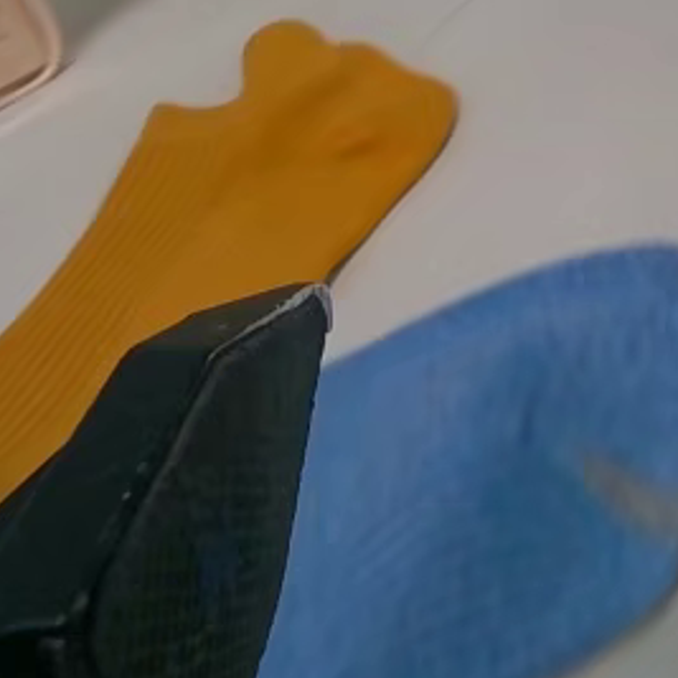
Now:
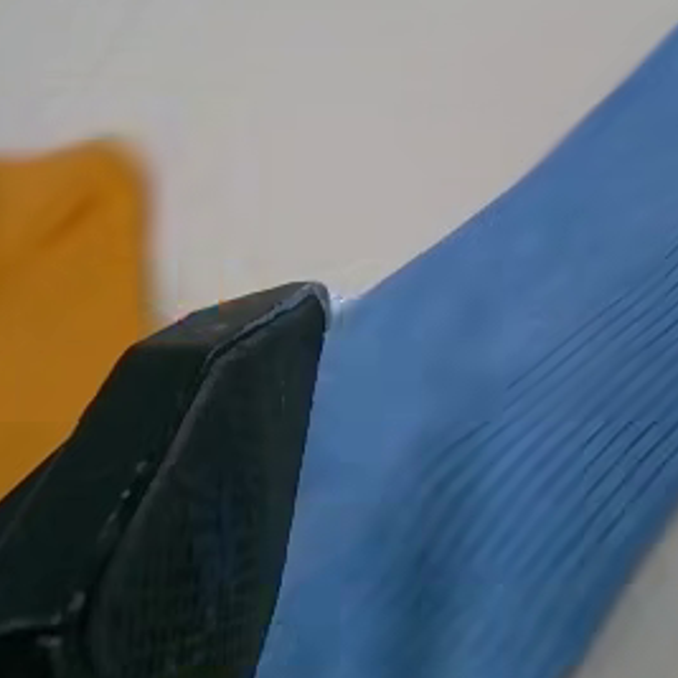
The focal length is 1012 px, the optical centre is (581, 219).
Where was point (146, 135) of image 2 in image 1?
[473, 100]
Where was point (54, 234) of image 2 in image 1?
[363, 169]
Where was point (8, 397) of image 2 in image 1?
hidden
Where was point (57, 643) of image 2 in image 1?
on the gripper
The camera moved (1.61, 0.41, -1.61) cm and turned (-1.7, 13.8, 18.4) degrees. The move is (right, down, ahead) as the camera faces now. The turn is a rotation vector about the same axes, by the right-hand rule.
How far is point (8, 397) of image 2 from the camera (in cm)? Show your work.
Same point in image 1: hidden, so can't triangulate
Estimated depth ≈ 21.3 cm
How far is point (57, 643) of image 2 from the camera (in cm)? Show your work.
Same point in image 1: it moves with the camera, so can't triangulate
Estimated depth ≈ 5.5 cm
